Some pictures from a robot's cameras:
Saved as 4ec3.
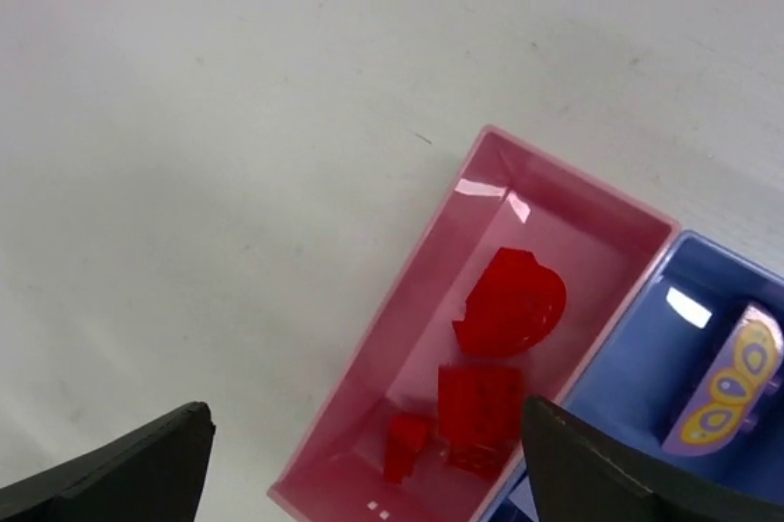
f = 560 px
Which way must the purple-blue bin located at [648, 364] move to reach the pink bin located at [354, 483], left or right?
Left
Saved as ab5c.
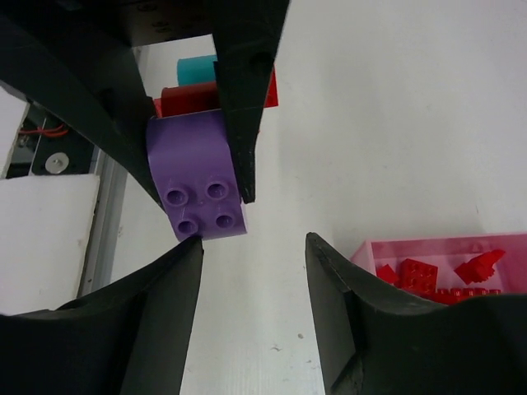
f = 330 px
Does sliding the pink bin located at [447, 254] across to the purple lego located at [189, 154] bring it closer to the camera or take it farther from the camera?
Closer
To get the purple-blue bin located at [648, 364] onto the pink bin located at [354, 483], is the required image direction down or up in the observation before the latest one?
Down
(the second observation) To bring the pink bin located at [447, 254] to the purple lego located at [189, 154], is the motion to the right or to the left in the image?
Left
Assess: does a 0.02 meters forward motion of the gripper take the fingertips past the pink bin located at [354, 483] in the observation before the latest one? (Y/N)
N
